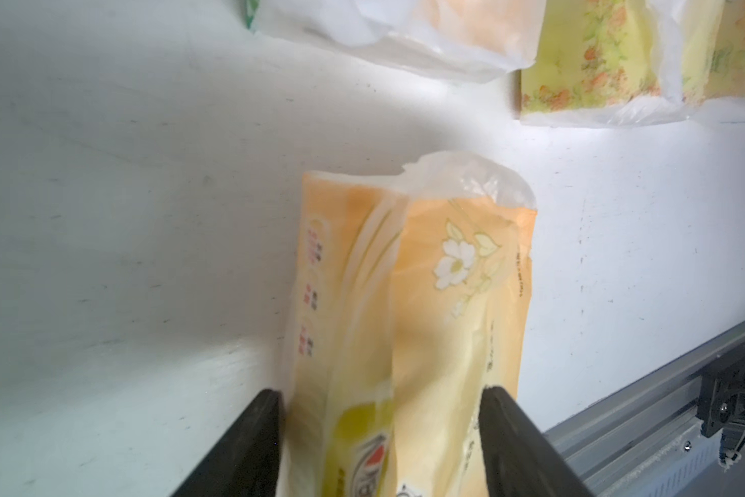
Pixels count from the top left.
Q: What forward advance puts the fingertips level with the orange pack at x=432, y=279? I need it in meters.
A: 0.013 meters
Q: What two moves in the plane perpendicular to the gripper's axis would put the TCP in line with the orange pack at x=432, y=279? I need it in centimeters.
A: 1.3 centimeters right; 3.1 centimeters up
